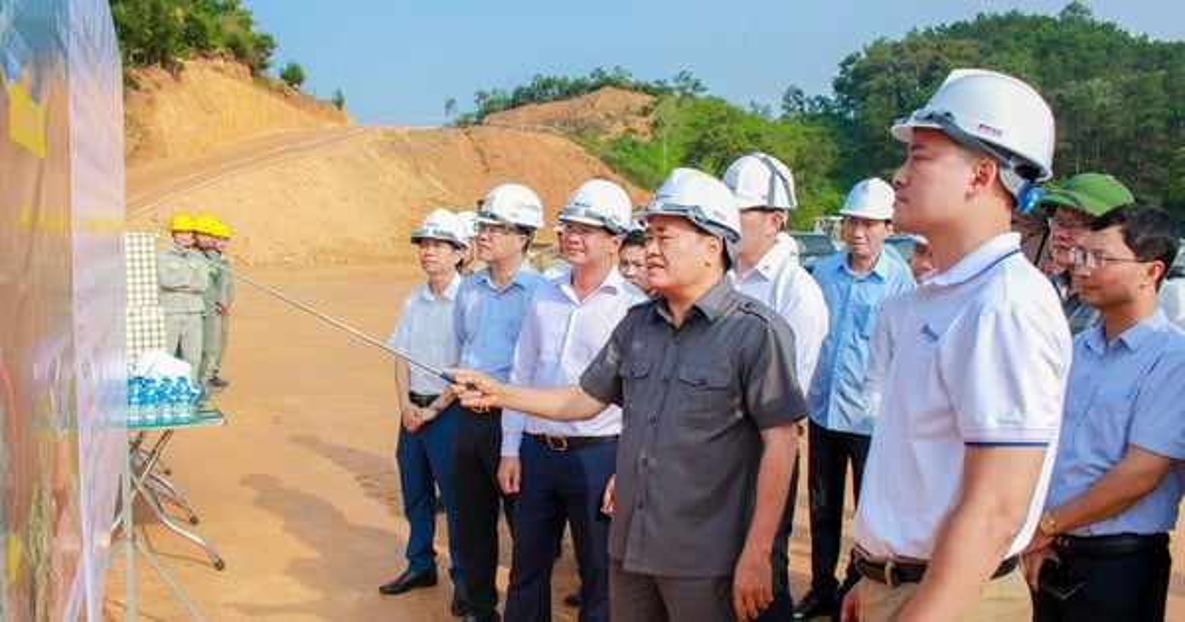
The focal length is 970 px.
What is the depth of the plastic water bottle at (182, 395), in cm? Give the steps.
Endpoints: (183, 376), (184, 420)
True size ≈ 23.7 cm
Size in the image = sqrt((184 - 183)^2 + (420 - 376)^2) = 44 px
Depth = focal length * true size / size in the image = 970 * 23.7 / 44 = 522.5 cm
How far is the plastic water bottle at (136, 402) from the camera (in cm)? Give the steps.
Endpoints: (136, 376), (135, 423)
True size ≈ 24.7 cm
Size in the image = sqrt((136 - 135)^2 + (423 - 376)^2) = 47 px
Depth = focal length * true size / size in the image = 970 * 24.7 / 47 = 509.8 cm
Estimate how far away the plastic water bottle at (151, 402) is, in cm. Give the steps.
Endpoints: (150, 377), (152, 422)
True size ≈ 24.3 cm
Size in the image = sqrt((152 - 150)^2 + (422 - 377)^2) = 45 px
Depth = focal length * true size / size in the image = 970 * 24.3 / 45 = 523.8 cm
